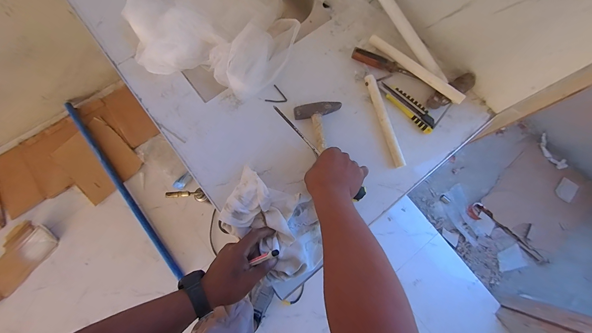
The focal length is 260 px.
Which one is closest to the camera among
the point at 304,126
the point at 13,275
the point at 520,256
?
the point at 304,126

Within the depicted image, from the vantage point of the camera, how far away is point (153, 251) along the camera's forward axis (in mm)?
1251

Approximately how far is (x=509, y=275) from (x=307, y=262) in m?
1.462

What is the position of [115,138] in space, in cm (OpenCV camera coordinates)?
(-89.8, -14.0, 129.7)

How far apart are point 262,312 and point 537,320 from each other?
1.154 metres

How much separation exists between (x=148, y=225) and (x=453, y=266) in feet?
4.929

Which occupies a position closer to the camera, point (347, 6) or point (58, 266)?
point (347, 6)

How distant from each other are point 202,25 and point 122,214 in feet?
3.583

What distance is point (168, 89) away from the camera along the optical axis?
0.551 metres

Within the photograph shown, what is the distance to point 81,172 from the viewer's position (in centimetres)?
126.7

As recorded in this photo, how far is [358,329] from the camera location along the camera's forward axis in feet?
0.829

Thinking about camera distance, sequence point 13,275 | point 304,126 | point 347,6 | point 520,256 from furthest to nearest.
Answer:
point 520,256
point 13,275
point 347,6
point 304,126

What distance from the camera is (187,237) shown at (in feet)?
4.092

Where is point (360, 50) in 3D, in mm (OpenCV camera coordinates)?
(142, -254, 571)

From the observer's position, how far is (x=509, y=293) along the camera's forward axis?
4.294 ft

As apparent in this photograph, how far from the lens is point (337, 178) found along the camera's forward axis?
0.409 m

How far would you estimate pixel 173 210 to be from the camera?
1.292 metres

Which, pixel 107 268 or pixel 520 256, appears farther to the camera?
pixel 520 256

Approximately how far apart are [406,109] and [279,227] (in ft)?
1.193

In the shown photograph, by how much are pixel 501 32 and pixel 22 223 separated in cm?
186.7

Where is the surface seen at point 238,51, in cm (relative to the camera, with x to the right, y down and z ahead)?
(-11.3, -22.9, 51.8)

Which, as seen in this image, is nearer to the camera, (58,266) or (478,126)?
(478,126)

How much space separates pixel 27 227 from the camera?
1216 mm
